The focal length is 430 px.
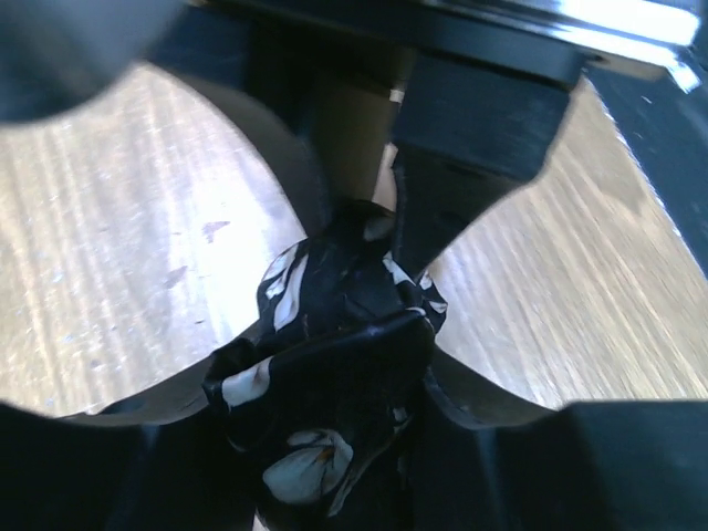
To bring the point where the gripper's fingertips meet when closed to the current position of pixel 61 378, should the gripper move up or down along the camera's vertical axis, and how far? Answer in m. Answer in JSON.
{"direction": "down", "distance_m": 0.028}

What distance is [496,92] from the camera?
2.12 inches

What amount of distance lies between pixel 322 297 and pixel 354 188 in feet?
0.13

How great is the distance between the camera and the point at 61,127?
223 millimetres

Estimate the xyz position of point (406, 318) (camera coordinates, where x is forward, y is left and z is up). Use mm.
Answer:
(83, -9, -9)

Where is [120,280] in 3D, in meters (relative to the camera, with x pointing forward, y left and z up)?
(0.200, 0.110, -0.004)

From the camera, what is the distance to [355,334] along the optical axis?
3.11 inches

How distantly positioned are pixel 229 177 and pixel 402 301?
0.451 ft

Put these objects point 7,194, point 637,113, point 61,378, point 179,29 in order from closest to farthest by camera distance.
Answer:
point 179,29 < point 61,378 < point 7,194 < point 637,113

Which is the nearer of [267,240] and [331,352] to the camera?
[331,352]

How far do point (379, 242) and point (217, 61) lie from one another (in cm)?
6.8

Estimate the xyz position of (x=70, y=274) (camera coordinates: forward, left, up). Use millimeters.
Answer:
(200, 134, -2)

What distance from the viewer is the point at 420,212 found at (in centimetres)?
9.6

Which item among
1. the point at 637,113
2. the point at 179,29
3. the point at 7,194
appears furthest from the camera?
the point at 637,113

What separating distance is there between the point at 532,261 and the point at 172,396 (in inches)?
6.92

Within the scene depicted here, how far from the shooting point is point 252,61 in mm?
67

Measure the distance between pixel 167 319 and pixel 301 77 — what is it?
0.15m

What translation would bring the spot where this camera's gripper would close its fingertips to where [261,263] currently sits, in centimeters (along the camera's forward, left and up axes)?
(5.5, 3.8, 2.2)

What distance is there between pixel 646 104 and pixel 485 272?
0.454 ft

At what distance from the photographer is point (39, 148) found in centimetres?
21.9

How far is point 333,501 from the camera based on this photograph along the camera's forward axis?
0.304 ft

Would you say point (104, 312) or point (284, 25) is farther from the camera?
point (104, 312)

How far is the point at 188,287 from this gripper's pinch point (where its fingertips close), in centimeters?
8.8

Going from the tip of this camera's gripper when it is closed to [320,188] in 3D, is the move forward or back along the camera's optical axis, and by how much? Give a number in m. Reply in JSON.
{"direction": "back", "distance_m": 0.040}

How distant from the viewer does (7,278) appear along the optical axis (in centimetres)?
19.9

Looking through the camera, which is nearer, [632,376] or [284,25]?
[284,25]

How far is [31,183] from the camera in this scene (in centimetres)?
21.4
